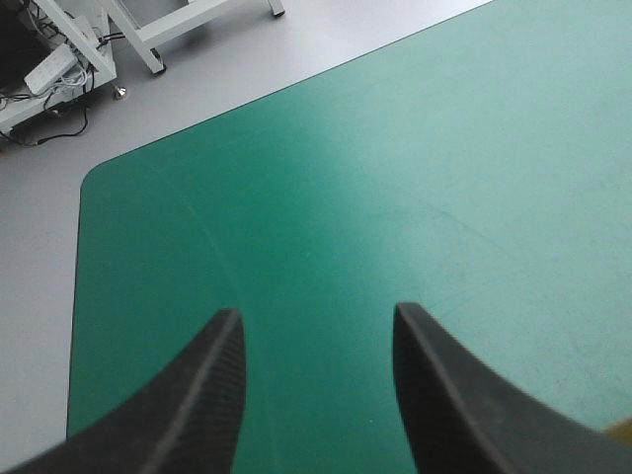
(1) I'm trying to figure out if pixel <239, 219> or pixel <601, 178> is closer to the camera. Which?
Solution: pixel <601, 178>
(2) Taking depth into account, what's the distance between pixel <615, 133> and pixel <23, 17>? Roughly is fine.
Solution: 95 in
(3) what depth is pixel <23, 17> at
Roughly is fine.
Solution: 84 in
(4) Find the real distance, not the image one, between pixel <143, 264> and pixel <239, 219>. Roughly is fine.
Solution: 5 in
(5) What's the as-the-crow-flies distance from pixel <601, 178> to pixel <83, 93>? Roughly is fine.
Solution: 88 in
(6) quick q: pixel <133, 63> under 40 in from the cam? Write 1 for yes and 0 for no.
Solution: 0
